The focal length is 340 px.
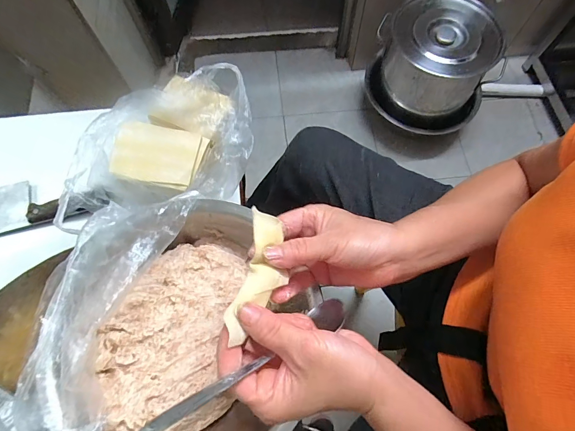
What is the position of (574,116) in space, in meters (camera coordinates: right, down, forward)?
(1.070, -0.368, 1.164)

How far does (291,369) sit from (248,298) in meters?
0.058

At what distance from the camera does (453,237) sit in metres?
0.299

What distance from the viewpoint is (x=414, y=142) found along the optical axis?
113.4 cm

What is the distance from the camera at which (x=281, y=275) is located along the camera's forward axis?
27.2 cm

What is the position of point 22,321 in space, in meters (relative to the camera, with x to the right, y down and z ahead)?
(-0.309, 0.124, 0.421)

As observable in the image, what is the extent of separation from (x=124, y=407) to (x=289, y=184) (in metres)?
0.365

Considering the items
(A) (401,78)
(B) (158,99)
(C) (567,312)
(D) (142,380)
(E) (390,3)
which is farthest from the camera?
(E) (390,3)

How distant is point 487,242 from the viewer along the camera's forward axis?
0.316m

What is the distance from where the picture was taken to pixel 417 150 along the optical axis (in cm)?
114.0

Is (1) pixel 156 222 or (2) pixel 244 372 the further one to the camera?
(1) pixel 156 222

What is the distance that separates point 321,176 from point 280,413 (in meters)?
0.345

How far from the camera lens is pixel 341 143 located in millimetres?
531

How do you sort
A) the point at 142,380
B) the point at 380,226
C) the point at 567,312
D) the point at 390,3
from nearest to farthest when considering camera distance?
the point at 567,312 < the point at 380,226 < the point at 142,380 < the point at 390,3

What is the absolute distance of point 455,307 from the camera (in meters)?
0.371

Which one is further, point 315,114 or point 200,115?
point 315,114

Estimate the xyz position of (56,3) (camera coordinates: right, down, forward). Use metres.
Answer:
(-0.490, -0.455, 0.761)

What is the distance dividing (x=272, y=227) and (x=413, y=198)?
27.7cm

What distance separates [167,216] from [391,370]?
0.261 metres

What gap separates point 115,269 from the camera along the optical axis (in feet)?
1.034

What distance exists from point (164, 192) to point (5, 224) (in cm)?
25.6

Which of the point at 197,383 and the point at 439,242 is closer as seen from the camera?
the point at 439,242

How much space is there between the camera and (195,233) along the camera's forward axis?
0.415 meters
